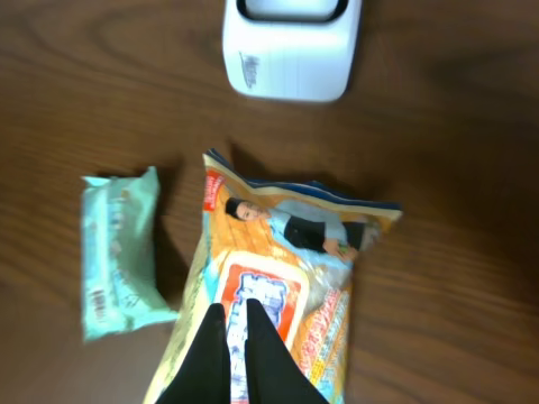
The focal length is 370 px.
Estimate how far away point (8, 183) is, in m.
0.32
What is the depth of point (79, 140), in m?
0.32
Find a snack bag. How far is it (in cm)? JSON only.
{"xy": [288, 235], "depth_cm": 21.2}
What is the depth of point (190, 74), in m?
0.31
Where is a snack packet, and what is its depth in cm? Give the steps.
Position in the image: (122, 302)
Edges: (110, 178), (131, 330)
Size in pixels = √((131 - 110)² + (330 - 178)²) = 153 px
Physical size ≈ 10.7 cm
Depth = focal length · physical size / size in pixels = 370 · 10.7 / 153 = 25.9 cm
